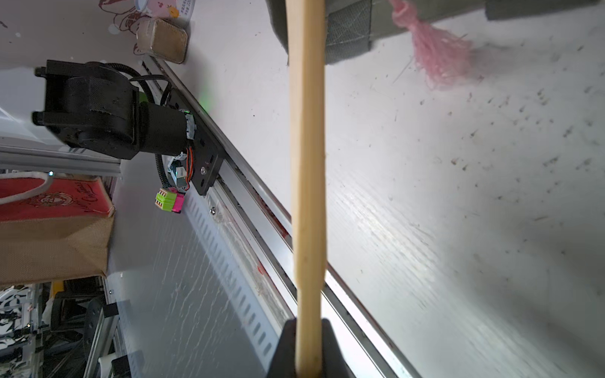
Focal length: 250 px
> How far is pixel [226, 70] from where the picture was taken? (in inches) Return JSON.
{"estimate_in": 13.1}
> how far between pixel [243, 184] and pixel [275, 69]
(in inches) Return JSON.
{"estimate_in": 4.9}
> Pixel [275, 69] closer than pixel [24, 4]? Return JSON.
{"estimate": true}
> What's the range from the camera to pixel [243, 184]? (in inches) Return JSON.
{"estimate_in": 11.7}
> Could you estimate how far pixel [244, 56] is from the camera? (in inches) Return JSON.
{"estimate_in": 12.1}
